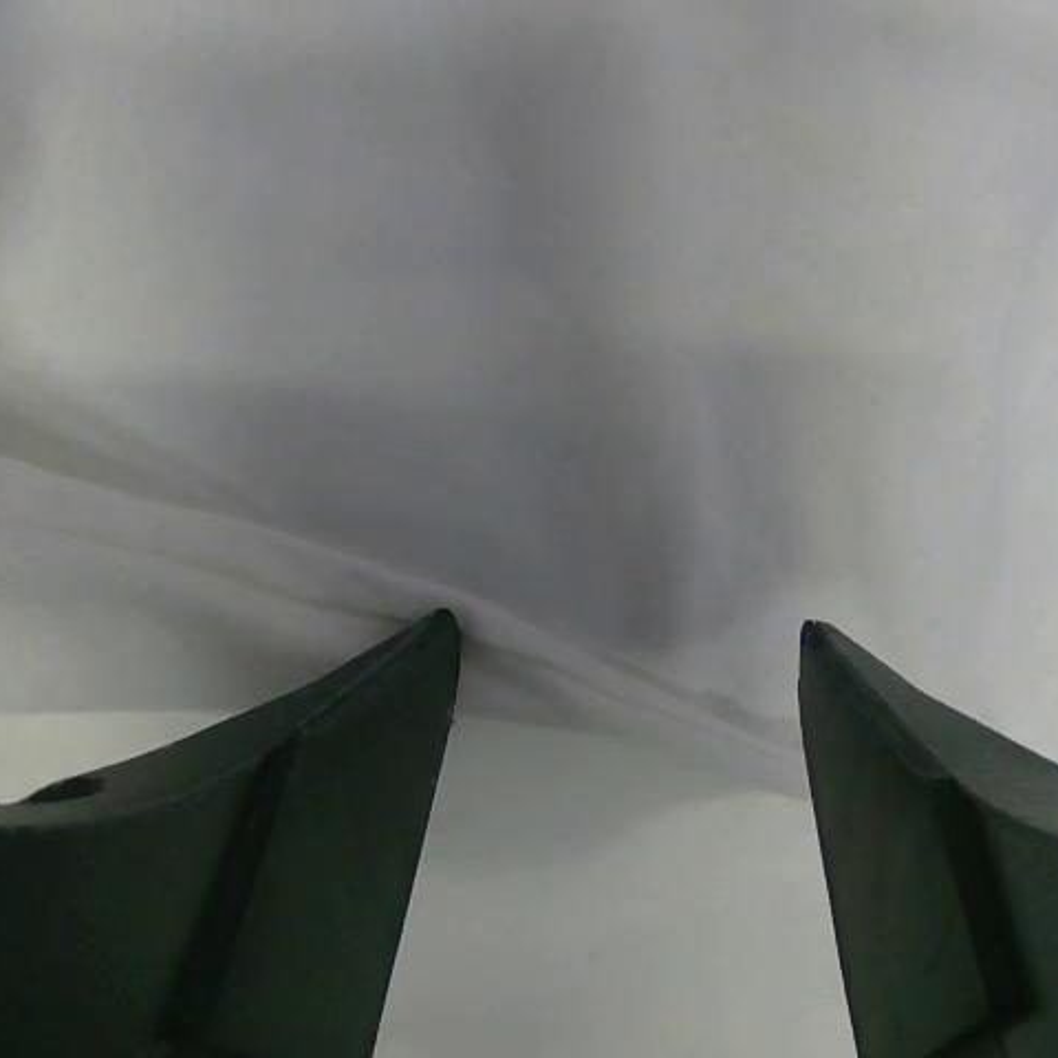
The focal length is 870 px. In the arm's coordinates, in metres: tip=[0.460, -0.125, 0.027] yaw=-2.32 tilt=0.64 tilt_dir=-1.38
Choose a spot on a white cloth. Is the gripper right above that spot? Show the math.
White cloth: pixel (642, 331)
Spot straight below the gripper: (594, 603)
Gap right in the picture ~ 0.010 m
Gap up in the picture ~ 0.050 m
Picture right, in the arm's axes = (cos(yaw), sin(yaw)) = (cos(-2.32), sin(-2.32)) = (-0.681, -0.732)
Picture up, in the arm's axes = (-sin(yaw), cos(yaw)) = (0.732, -0.681)
Move = gap right * picture right + gap up * picture up = 0.010 * (-0.681, -0.732) + 0.050 * (0.732, -0.681) = (0.030, -0.041) m
Goal = tip + move = (0.460, -0.125) + (0.030, -0.041) = (0.490, -0.166) m
Length of the move = sqrt(0.030**2 + (-0.041)**2) = 0.051 m
Lined up (within 0.02 m)? 0.051 >= 0.02, so no
